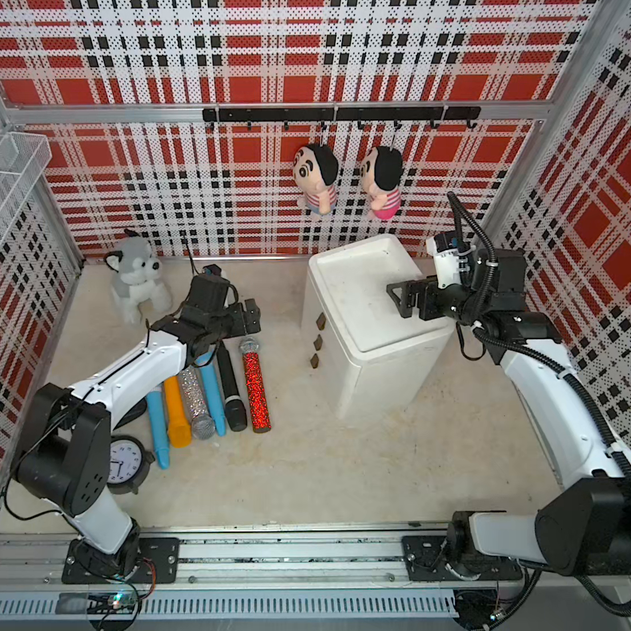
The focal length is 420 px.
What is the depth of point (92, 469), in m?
0.460
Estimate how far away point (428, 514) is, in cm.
81.0
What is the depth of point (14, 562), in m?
0.763
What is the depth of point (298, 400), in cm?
95.4
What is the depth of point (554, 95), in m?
0.893
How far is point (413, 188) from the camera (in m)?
1.106
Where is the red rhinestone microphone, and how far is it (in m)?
(257, 398), 0.925 m
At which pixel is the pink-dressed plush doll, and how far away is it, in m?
(381, 167), 0.955 m
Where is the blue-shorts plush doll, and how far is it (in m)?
(316, 168), 0.928 m
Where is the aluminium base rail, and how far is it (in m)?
(382, 574), 0.741 m
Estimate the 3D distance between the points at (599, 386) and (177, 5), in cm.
109.1
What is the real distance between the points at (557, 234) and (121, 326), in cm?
105.9
